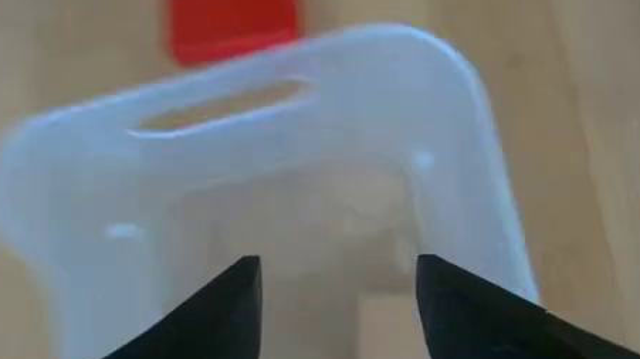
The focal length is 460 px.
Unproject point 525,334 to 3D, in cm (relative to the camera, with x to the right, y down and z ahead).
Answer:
(3.0, 2.3, 6.8)

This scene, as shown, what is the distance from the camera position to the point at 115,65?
219 mm

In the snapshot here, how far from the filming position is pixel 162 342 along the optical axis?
62 mm

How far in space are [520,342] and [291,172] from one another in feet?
0.47

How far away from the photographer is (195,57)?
0.689ft

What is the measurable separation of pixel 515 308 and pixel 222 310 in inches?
1.91

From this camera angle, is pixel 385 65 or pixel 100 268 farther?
pixel 100 268

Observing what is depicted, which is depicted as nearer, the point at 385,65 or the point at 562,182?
the point at 385,65

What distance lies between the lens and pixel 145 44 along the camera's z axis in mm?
219

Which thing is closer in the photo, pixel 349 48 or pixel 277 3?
pixel 349 48

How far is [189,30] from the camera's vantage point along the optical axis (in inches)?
8.10

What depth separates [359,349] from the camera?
7.24 inches

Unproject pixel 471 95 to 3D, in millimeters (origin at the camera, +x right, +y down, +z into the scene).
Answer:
(42, -23, 130)

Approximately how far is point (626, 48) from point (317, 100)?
135 millimetres

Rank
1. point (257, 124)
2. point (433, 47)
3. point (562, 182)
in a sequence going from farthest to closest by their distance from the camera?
point (562, 182) → point (257, 124) → point (433, 47)

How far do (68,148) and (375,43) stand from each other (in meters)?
0.10

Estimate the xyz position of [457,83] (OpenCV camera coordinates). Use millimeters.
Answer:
(38, -27, 133)

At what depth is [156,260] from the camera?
19.8cm

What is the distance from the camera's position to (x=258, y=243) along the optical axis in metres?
0.20

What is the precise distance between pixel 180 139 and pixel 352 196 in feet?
0.24

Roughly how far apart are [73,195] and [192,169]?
0.166 feet

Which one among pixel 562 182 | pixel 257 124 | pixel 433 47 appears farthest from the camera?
pixel 562 182

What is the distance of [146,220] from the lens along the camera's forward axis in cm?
19.8
